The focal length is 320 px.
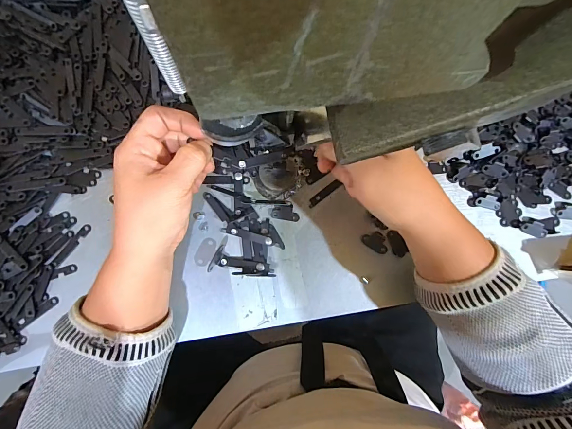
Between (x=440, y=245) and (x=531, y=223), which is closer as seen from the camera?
(x=440, y=245)

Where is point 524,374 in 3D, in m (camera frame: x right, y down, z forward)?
(0.182, 0.122, 0.241)

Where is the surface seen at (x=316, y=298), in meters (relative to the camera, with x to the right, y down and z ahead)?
(0.031, 0.085, 0.320)

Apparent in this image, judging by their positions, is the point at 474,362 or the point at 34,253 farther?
the point at 34,253

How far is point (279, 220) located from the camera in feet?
1.075

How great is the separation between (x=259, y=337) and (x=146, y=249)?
17.03 inches

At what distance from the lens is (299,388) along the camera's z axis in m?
0.393

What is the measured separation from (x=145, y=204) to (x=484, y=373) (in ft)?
0.987

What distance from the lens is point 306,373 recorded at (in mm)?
408

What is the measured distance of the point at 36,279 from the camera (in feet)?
0.994

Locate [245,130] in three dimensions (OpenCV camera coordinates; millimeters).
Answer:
(-17, -36, 133)

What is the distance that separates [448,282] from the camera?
0.793 feet

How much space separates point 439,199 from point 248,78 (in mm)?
196

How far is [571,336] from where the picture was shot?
239 mm

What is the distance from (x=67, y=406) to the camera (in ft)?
0.763

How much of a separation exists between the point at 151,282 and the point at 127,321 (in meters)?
0.034

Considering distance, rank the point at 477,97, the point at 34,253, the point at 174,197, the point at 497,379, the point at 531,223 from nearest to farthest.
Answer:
the point at 477,97
the point at 174,197
the point at 497,379
the point at 34,253
the point at 531,223

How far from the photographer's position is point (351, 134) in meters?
0.173

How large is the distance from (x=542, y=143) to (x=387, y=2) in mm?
398

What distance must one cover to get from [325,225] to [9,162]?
0.320m

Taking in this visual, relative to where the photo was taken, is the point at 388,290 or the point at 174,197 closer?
the point at 174,197

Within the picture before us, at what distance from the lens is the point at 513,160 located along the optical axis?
0.349 m

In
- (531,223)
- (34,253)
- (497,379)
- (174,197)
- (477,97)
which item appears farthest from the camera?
(531,223)
